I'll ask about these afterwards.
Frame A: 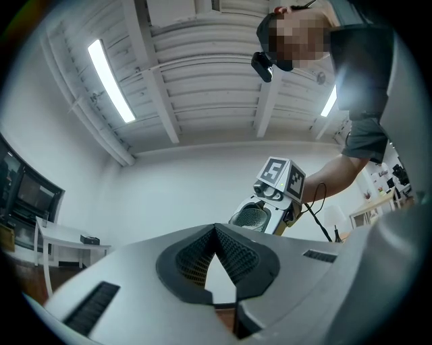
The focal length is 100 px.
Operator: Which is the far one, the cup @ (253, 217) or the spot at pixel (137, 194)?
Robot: The spot at pixel (137, 194) is the farther one.
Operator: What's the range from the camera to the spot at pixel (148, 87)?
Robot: It's about 0.99 meters away.
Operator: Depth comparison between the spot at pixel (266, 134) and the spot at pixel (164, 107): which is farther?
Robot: Probably the spot at pixel (266, 134).
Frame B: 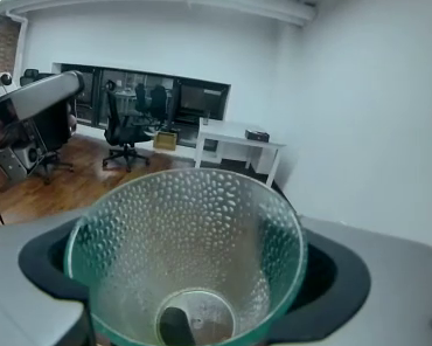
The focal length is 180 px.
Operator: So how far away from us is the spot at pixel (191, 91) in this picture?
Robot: About 2.98 meters.
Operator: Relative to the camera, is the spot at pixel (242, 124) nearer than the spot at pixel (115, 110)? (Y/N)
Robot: N
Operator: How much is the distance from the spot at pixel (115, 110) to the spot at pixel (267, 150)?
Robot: I'd say 2.19 meters.
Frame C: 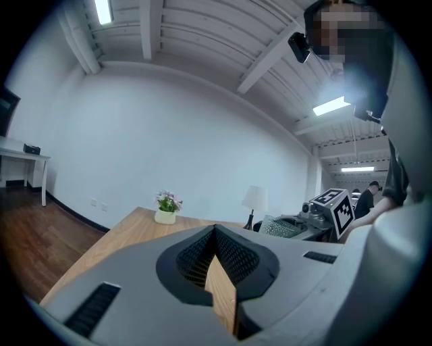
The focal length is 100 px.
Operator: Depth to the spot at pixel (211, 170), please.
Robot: The spot at pixel (211, 170) sits about 1.41 meters away.
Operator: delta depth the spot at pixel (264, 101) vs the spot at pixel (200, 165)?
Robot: Estimated 0.26 meters.
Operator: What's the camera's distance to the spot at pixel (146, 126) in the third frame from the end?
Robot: I'd say 1.74 meters.
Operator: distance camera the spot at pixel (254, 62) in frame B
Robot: 2.48 meters or so.
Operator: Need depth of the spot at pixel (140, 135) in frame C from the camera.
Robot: That's 1.14 meters.
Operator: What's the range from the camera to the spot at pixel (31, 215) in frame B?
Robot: 1.10 meters.
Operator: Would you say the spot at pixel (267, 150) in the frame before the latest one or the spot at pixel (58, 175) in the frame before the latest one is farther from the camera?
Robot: Probably the spot at pixel (267, 150) in the frame before the latest one.
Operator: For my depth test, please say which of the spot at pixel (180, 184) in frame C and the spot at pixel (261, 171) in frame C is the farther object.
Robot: That would be the spot at pixel (261, 171) in frame C.
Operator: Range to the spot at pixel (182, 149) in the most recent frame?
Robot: Close to 1.30 meters.
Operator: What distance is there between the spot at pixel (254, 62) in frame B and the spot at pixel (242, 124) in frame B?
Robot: Approximately 1.03 meters.
